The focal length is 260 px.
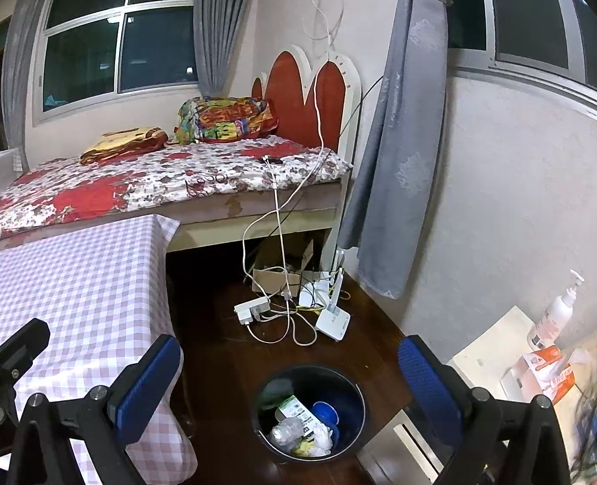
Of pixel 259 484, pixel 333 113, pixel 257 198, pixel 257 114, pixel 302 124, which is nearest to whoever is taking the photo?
pixel 259 484

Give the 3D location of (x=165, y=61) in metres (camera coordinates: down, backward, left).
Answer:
(-1.632, -1.676, 1.135)

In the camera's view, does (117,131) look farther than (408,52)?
Yes

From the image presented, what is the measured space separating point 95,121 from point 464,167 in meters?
2.513

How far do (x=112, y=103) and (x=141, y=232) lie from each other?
1.922 meters

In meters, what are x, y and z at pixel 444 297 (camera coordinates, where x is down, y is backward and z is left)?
(0.159, -0.687, -0.441)

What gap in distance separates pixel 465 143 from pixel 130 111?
2.353 metres

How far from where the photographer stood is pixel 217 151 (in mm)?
1173

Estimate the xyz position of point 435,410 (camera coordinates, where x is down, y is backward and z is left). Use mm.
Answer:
(59, -70, -51)

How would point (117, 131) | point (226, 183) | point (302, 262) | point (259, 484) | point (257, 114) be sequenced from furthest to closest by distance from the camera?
point (117, 131)
point (257, 114)
point (302, 262)
point (226, 183)
point (259, 484)

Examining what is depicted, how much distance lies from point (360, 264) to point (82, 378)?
718 mm

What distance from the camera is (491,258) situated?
1.748 ft

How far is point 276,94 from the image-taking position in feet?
4.742

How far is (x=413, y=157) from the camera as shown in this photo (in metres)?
0.538

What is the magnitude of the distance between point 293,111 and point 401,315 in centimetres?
111.8

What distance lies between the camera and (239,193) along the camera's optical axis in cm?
83.8

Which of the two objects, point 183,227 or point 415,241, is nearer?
point 415,241

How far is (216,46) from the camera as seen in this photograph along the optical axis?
66.51 inches

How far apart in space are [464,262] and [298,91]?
1112 mm

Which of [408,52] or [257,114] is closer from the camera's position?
[408,52]

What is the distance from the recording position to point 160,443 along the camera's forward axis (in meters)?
0.228

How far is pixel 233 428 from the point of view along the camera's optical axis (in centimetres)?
57.7

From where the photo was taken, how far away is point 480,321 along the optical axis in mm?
567
